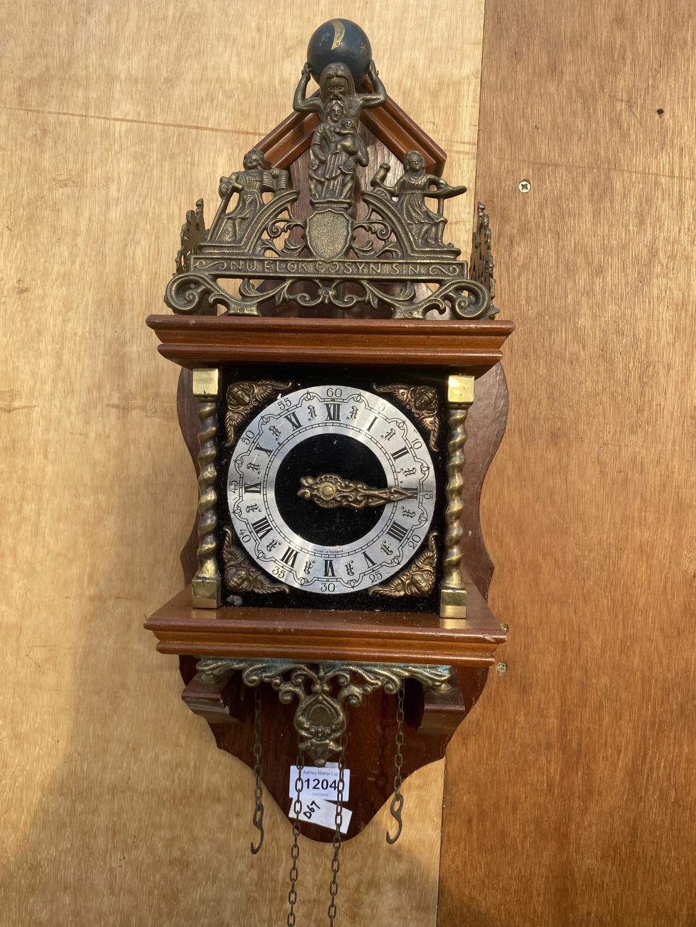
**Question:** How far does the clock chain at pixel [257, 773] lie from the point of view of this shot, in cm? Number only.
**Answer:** 79.2

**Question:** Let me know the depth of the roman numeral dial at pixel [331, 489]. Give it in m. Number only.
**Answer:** 0.691

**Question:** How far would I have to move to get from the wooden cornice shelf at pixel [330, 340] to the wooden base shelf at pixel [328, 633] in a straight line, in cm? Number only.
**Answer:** 19.4

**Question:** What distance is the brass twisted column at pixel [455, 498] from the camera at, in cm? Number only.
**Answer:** 68.6

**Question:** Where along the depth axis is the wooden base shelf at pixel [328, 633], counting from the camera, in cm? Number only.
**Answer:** 66.8

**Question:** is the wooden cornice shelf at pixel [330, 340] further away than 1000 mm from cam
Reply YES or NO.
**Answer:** NO.

